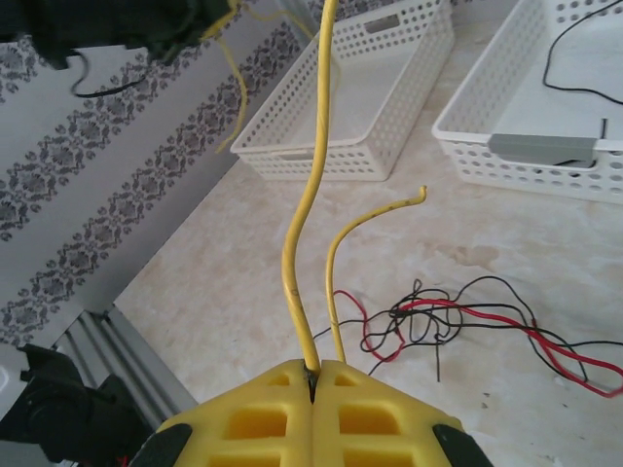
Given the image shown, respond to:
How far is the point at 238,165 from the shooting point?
731mm

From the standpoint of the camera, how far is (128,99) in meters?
0.655

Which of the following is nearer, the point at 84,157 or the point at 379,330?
the point at 379,330

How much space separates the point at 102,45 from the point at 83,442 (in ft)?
1.237

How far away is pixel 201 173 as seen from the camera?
30.48 inches

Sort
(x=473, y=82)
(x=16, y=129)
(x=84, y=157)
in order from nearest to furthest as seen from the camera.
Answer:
(x=473, y=82), (x=16, y=129), (x=84, y=157)

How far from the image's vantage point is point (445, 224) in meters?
0.409

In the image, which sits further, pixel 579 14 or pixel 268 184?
pixel 268 184

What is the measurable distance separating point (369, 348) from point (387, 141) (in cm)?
25.9

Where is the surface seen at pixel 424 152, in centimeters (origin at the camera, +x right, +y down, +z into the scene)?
(14.6, -11.1, 49.5)

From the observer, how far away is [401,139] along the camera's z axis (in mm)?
508

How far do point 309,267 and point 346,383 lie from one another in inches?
15.40

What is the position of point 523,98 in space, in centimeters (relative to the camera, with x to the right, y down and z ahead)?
(25.7, -16.9, 46.1)

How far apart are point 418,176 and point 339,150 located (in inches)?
4.05

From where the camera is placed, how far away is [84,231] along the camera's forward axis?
2.146 feet

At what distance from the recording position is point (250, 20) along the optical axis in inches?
30.25

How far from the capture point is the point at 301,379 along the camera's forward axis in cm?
8.0
